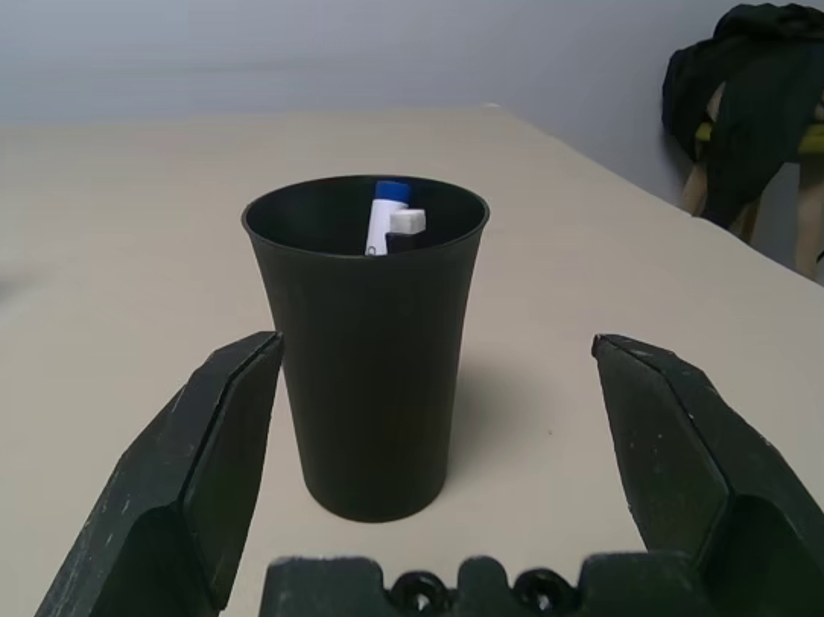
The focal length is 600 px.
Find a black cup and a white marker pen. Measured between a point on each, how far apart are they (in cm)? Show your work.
Black cup: pixel (365, 368), depth: about 19.6 cm
White marker pen: pixel (382, 224), depth: about 23.4 cm
Offset in the image plane: about 5.3 cm
Depth offset = 23.4 - 19.6 = 3.8 cm
Total distance = sqrt(offset in the image plane^2 + depth offset^2) = sqrt(5.3^2 + 3.8^2) = 6.5 cm
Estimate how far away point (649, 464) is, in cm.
10.0
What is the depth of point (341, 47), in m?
1.322
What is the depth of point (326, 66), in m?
1.332
